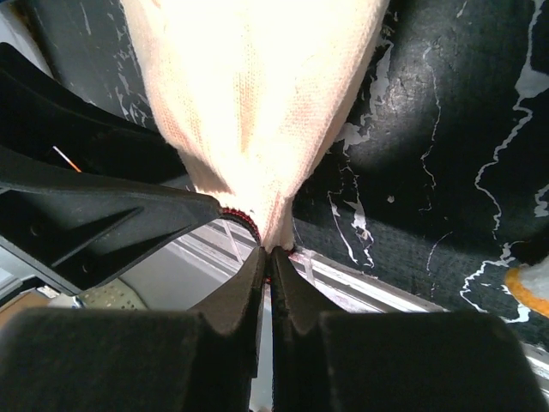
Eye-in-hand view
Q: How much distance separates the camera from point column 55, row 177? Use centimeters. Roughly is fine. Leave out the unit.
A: 14
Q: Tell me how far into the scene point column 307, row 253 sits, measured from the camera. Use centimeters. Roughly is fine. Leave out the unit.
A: 20
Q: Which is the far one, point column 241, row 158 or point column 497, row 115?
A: point column 241, row 158
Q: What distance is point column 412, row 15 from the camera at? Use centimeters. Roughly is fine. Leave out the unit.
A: 9
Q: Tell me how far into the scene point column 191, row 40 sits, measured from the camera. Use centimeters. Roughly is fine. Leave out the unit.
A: 13
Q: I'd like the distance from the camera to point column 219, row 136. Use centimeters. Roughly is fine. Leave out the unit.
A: 14
